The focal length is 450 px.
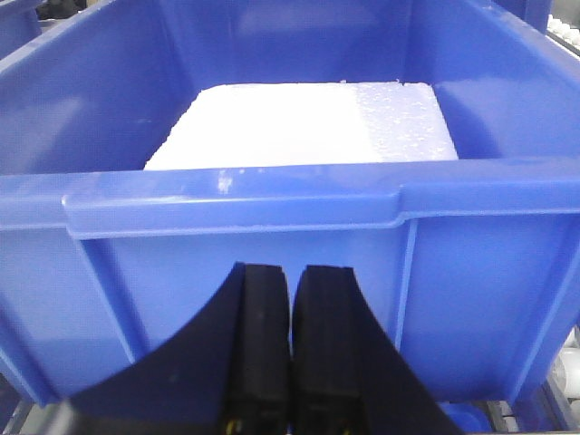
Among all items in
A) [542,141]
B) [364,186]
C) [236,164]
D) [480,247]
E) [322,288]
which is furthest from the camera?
[236,164]

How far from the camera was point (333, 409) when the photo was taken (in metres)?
0.077

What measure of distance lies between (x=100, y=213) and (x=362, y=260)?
11.0 cm

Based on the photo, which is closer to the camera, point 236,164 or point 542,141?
point 542,141

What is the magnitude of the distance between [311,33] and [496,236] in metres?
0.453

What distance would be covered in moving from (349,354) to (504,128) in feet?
0.853

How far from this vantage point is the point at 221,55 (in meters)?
0.607

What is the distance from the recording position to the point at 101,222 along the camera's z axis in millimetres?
167

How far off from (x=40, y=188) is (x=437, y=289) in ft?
0.579

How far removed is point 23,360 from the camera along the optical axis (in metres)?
0.248

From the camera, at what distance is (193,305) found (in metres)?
0.223

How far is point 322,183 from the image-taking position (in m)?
0.162

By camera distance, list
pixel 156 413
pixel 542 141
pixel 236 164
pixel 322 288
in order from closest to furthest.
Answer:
pixel 156 413 < pixel 322 288 < pixel 542 141 < pixel 236 164

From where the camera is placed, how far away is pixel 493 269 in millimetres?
205

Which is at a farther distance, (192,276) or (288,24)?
(288,24)

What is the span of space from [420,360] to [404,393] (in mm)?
187

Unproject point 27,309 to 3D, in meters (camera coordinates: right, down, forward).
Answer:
(-0.125, 0.056, 0.227)

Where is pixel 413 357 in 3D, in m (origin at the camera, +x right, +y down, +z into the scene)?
(0.074, 0.087, 0.247)

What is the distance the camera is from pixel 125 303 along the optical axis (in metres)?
0.219

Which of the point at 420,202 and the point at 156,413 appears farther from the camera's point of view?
the point at 420,202

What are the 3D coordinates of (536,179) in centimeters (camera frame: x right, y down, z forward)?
(9.1, -0.6, 16.0)

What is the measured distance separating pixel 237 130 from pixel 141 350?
21.7 centimetres

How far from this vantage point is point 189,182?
0.549 ft
